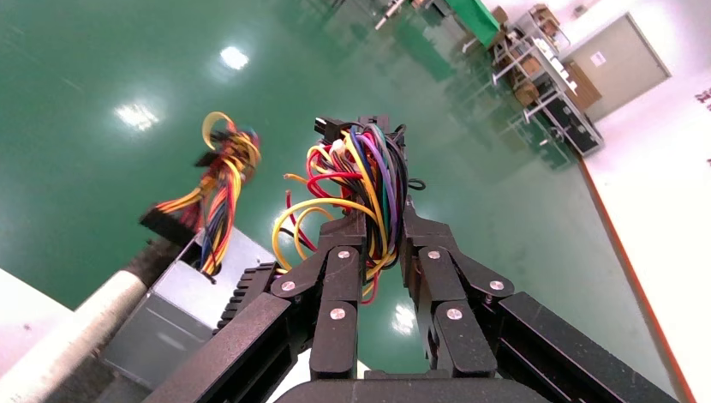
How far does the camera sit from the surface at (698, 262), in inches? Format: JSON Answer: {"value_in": 172.5}
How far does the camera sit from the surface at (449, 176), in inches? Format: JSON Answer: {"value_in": 129.7}
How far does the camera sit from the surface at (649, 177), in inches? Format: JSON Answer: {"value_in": 218.7}
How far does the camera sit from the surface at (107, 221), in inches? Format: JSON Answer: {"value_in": 47.1}
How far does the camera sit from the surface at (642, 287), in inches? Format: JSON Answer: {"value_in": 185.0}
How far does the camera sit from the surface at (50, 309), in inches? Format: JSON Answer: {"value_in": 17.4}
